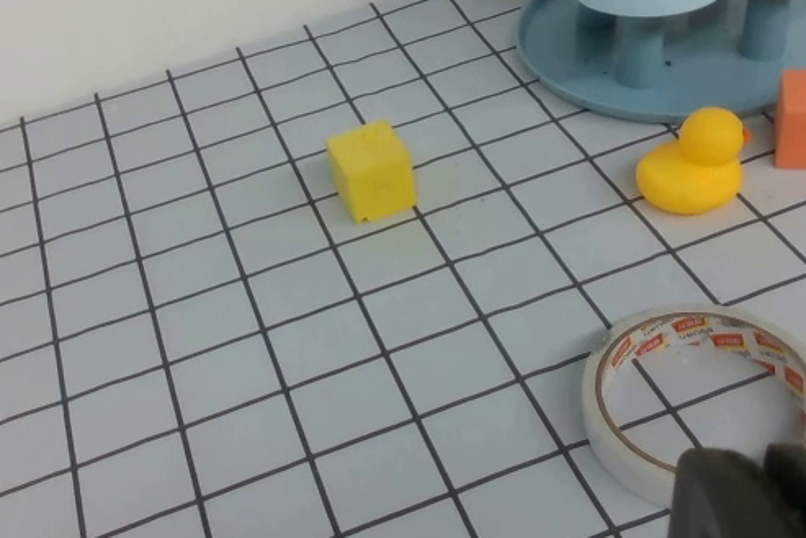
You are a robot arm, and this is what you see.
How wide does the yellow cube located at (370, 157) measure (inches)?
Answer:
1.7in
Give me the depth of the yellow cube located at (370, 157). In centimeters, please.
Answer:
49.7cm
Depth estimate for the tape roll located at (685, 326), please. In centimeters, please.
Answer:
42.0cm
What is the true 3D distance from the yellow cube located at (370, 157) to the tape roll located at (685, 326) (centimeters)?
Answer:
17.3cm
